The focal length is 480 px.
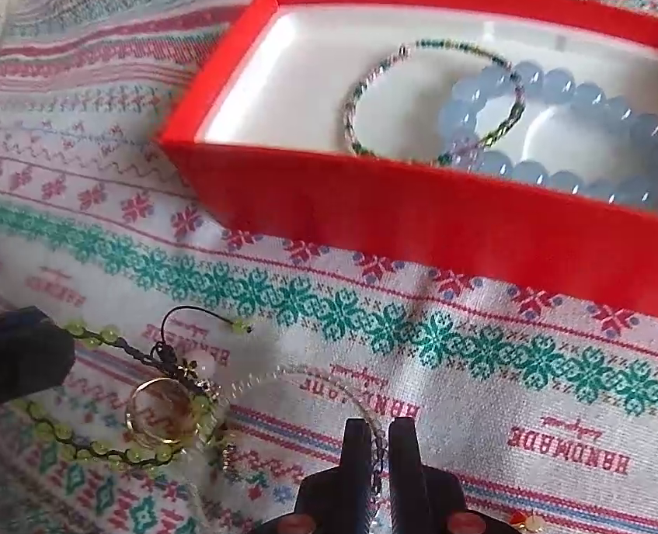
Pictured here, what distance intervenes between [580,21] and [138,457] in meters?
0.229

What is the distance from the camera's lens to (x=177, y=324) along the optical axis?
0.594 ft

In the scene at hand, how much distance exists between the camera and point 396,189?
0.128 meters

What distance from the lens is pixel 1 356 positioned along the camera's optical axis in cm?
10.1

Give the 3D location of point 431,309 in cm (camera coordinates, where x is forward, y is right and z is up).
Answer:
(15.8, 3.4, -1.4)

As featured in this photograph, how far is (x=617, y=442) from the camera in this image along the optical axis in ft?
0.399

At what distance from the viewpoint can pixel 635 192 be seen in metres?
0.117

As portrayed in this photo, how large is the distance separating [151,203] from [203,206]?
28 mm

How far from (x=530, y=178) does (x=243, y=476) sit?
0.130 meters

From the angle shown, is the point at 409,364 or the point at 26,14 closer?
the point at 409,364

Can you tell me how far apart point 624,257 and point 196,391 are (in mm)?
146

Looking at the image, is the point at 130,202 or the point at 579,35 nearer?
the point at 579,35

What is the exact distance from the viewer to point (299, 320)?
168 mm

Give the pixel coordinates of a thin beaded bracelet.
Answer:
[425, 91]

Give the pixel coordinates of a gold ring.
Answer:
(162, 409)

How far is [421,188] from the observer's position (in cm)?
12.3

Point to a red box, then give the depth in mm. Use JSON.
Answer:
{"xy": [457, 230], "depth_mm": 137}

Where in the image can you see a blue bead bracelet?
(565, 137)

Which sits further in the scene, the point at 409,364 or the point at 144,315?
the point at 144,315

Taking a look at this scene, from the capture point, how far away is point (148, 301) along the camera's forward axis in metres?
0.187

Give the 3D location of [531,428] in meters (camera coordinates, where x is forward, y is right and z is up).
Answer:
(0.131, 0.062, -0.049)
